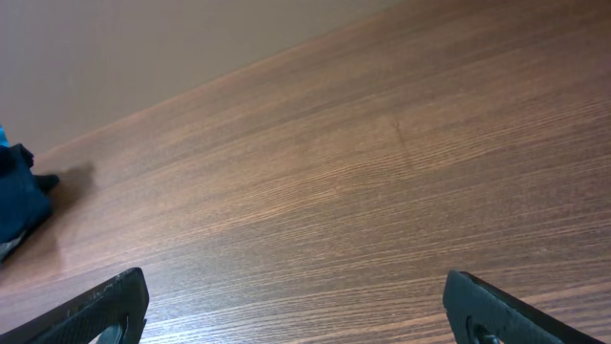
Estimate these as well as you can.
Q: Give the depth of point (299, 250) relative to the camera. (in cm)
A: Approximately 27.0 cm
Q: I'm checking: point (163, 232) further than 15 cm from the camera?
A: Yes
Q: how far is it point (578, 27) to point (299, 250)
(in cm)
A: Approximately 37.9 cm
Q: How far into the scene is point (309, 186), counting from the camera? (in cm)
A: Approximately 31.7 cm
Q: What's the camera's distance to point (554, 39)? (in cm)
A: Approximately 33.1 cm
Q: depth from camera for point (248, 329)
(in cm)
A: Approximately 23.8 cm
